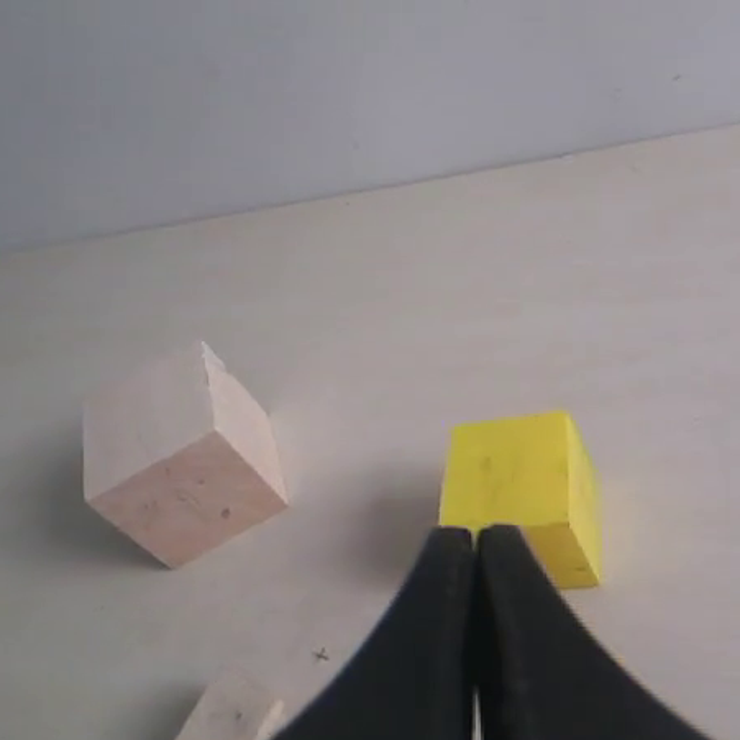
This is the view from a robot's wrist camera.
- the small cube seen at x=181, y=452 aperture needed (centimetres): 12
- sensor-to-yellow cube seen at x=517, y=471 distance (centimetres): 37
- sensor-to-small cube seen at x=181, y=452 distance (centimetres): 42
